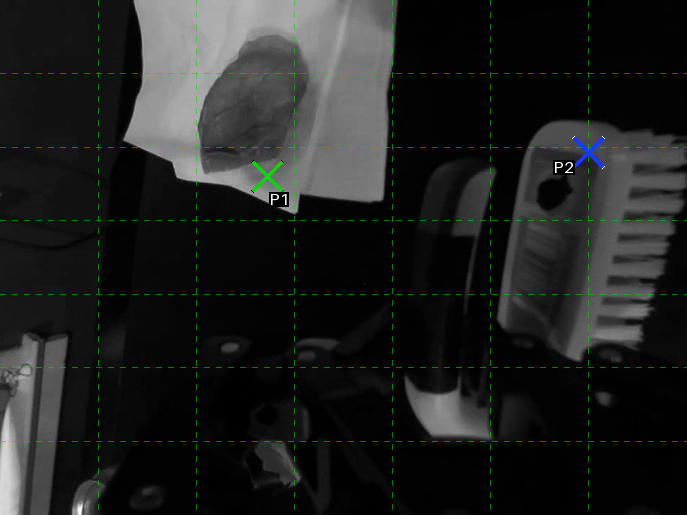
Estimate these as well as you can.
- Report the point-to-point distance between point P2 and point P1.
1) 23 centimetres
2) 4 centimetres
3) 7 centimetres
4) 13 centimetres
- 1) 23 centimetres
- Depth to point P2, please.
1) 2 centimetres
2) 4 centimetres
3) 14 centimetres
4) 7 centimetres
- 3) 14 centimetres
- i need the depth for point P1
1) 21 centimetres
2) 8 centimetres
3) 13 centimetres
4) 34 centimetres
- 4) 34 centimetres
